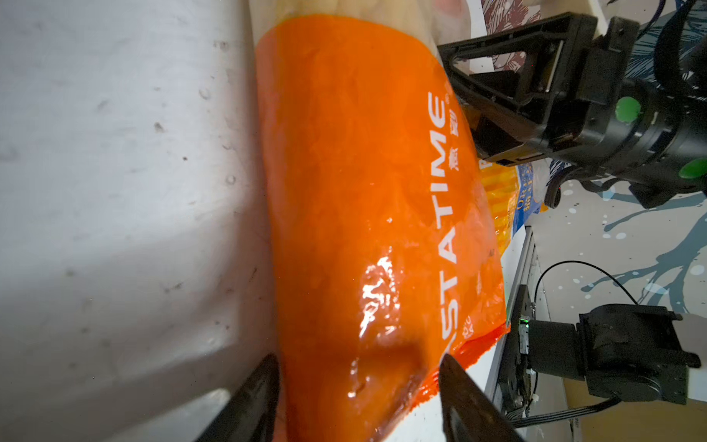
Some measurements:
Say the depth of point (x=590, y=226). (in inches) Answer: 20.9 in
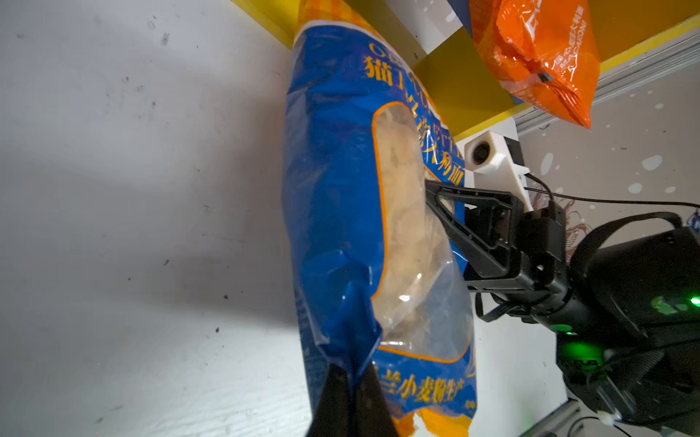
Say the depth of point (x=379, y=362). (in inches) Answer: 3.7 in
